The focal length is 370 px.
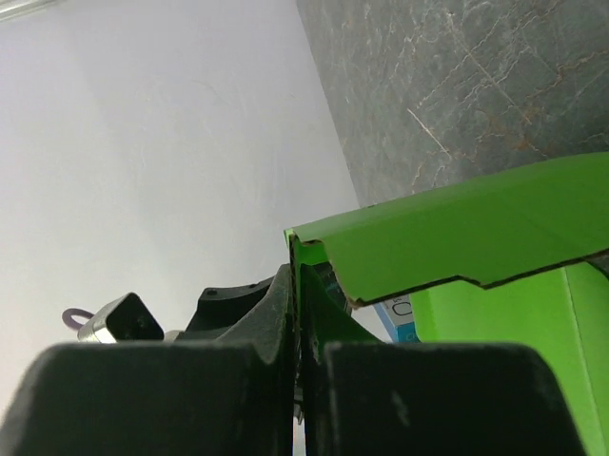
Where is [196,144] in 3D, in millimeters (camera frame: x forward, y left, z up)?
(691, 198, 156)

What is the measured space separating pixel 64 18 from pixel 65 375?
811mm

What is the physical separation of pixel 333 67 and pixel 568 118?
0.404 m

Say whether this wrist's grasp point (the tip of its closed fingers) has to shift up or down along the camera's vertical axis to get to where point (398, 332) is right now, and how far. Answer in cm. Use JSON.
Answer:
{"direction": "down", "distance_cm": 10.7}

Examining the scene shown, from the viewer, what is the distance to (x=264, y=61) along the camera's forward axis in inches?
26.29

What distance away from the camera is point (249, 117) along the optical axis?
2.252ft

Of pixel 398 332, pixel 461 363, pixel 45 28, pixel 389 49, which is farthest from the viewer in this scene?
pixel 45 28

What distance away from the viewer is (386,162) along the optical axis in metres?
0.410

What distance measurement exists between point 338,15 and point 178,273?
1.790 feet

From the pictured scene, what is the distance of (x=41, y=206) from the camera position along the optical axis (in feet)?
2.285

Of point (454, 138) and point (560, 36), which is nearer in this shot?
point (560, 36)

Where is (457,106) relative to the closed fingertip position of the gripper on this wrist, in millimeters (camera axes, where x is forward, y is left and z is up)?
(78, -97, 93)

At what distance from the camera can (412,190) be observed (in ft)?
1.177

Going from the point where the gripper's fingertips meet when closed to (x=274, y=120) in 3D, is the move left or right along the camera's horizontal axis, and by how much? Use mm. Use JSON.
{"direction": "left", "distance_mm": 50}

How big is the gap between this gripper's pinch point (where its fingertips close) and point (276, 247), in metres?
0.592

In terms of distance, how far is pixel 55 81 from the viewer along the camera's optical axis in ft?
2.147

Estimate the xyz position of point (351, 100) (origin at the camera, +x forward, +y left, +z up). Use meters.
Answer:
(0.468, -0.061, 0.162)

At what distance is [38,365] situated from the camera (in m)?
0.034

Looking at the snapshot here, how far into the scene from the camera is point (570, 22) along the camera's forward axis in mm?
133

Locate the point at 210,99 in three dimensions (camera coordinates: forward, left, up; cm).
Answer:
(67.7, 16.8, 23.6)

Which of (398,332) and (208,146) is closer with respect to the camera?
(398,332)

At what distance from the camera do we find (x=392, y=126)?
1.160 feet

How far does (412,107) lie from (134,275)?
63.7cm

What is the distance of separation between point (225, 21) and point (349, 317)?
696 mm

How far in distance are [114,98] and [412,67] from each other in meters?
0.590

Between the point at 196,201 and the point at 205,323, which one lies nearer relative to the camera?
the point at 205,323

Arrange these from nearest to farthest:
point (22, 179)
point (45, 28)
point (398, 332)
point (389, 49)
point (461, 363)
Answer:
point (461, 363) < point (389, 49) < point (398, 332) < point (45, 28) < point (22, 179)
